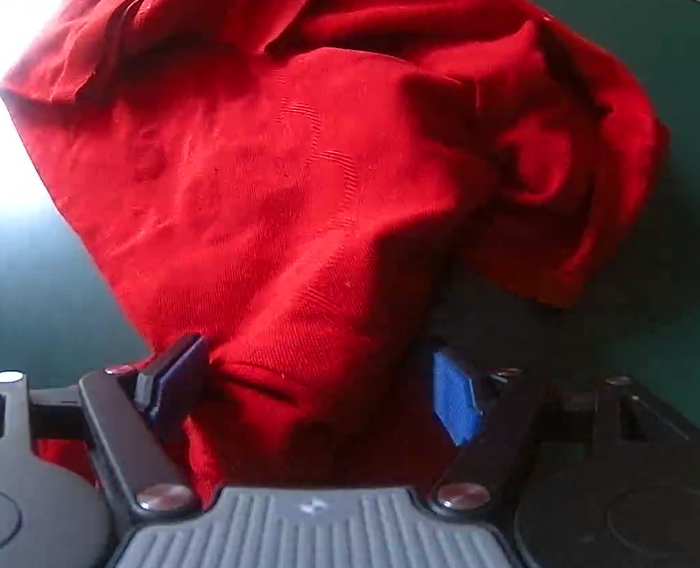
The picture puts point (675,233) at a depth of 18.4 cm.
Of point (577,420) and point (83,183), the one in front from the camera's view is point (577,420).
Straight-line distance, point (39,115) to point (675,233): 28.8 cm.
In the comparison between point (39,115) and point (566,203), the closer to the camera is point (566,203).
